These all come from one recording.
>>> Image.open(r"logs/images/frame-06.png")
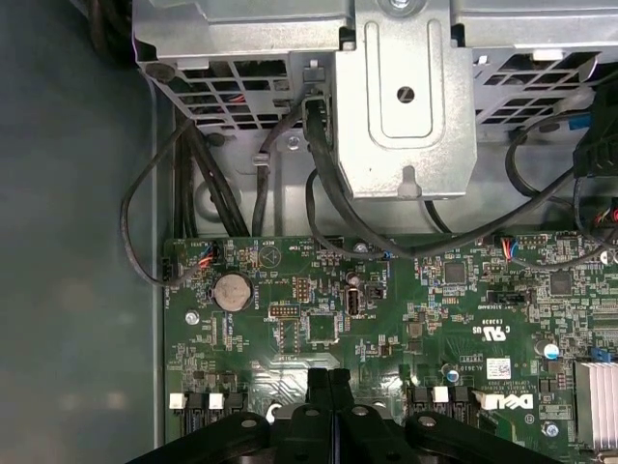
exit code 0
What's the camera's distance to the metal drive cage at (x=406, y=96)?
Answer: 135mm
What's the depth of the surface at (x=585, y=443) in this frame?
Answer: 203mm
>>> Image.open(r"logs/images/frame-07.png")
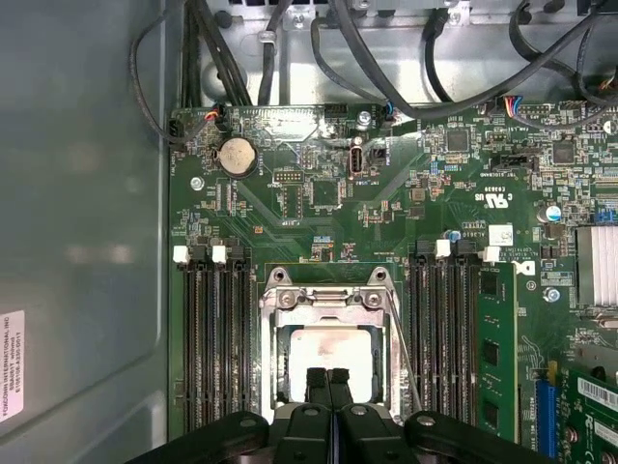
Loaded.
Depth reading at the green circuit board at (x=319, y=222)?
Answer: 213mm
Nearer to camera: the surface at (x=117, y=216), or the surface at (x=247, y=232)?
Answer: The surface at (x=117, y=216)
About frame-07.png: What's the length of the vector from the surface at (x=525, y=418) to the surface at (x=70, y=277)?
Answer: 229mm
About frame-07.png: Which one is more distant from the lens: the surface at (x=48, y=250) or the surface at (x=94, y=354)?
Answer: The surface at (x=94, y=354)
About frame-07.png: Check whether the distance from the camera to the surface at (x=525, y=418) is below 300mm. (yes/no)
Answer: Yes
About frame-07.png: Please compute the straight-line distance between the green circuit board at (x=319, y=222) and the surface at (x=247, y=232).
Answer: 40mm
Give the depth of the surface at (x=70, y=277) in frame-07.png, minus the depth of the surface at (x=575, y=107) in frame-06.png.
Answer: -55mm
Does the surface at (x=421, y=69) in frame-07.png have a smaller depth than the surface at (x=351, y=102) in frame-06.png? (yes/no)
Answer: No
